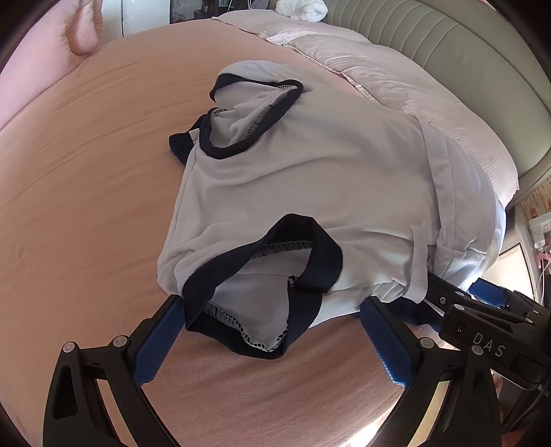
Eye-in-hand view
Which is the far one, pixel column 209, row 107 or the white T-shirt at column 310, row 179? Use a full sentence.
Of the pair pixel column 209, row 107 and the white T-shirt at column 310, row 179, the one farther out is pixel column 209, row 107.
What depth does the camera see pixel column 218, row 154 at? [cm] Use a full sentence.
From where the picture was taken, pixel column 218, row 154 is about 14.0 cm away.
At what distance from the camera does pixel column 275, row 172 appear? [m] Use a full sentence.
In this image, the depth of pixel column 275, row 172 is roughly 0.139 m.
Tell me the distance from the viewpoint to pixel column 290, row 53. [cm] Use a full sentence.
Measured from the camera, pixel column 290, row 53 is 36.1 cm away.
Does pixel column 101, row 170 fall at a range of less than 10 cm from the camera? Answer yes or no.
No
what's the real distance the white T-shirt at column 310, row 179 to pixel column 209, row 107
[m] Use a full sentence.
The estimated distance from pixel column 209, row 107 to the white T-shirt at column 310, row 179 is 0.160 m.
